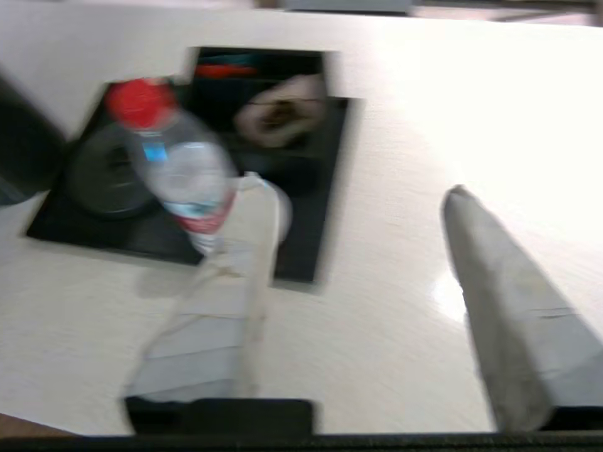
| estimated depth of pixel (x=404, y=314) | 14.9 in |
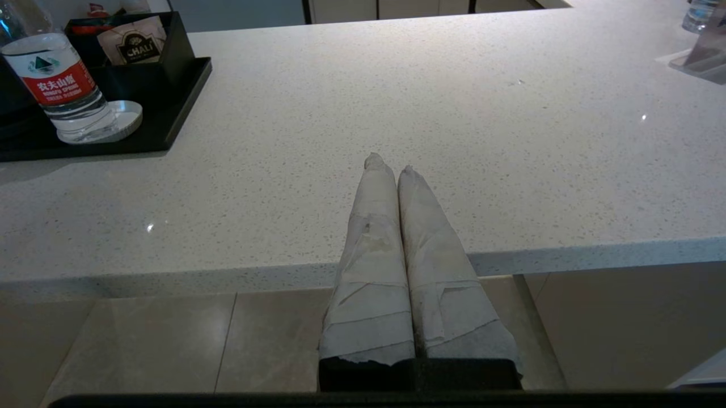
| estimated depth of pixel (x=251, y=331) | 46.2 in |
